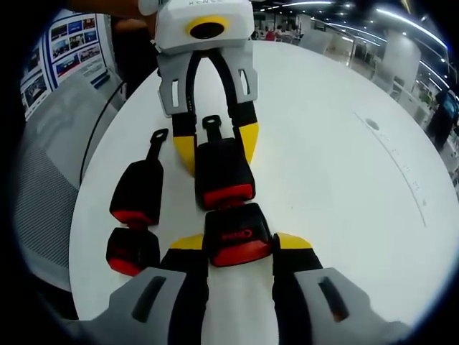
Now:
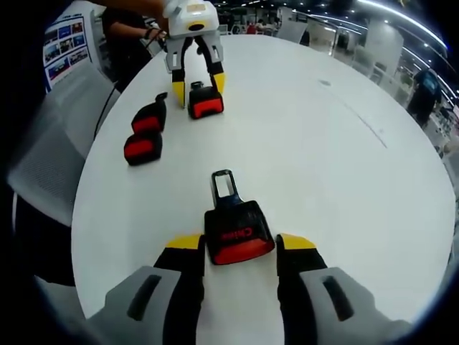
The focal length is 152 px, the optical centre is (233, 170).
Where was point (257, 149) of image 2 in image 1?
hidden
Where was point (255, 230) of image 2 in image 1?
on the gripper
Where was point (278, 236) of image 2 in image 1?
on the gripper
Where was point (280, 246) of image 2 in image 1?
on the gripper
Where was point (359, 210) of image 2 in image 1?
out of view
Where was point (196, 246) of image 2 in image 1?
on the gripper
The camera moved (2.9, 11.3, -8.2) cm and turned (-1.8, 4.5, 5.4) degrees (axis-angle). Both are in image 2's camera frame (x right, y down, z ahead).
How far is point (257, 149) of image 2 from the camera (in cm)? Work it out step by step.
In image 1: hidden, so can't triangulate
Depth ≈ 18.3 cm
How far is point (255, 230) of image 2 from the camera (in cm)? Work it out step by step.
In image 1: it moves with the camera, so can't triangulate
Depth ≈ 10.1 cm
